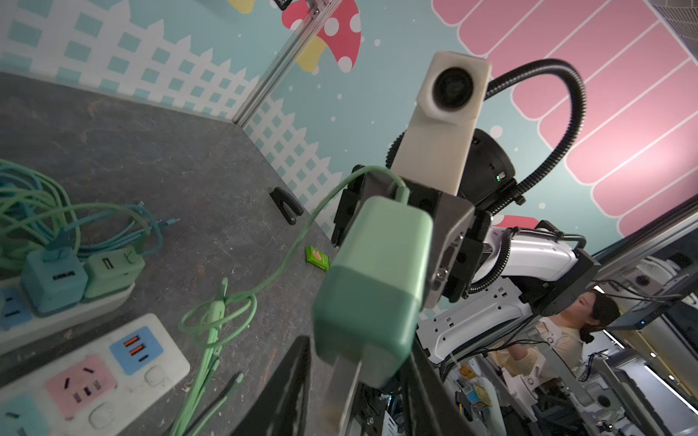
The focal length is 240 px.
Question: The shorter power strip seen at (83,395): nearer than 40 cm to the end effector's fingertips?
Answer: Yes.

